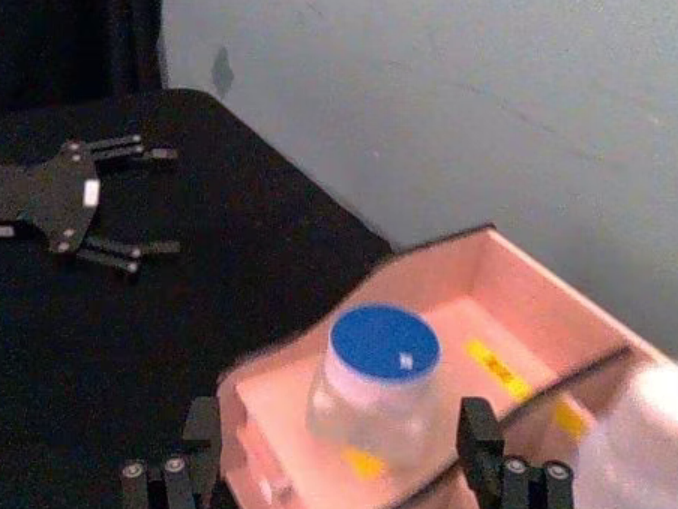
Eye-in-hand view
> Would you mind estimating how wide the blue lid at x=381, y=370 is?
48 millimetres
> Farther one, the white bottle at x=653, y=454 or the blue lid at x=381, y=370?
the blue lid
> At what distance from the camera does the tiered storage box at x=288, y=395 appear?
319 millimetres
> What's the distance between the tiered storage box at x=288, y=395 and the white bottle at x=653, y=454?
178 millimetres
